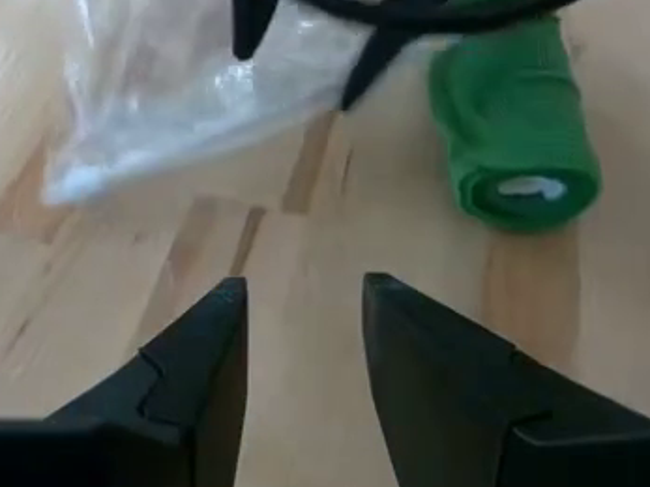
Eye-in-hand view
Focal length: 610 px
The green bandage roll located at x=506, y=107, left of the hand or right of it?
right
In the wrist camera, up or down from the end effector centerline, how far is the green bandage roll located at x=506, y=107? [m] Just the number. Positive means down.
-0.016
Distance of the green bandage roll located at x=506, y=107 from the lens? [m] Just the number.
0.193
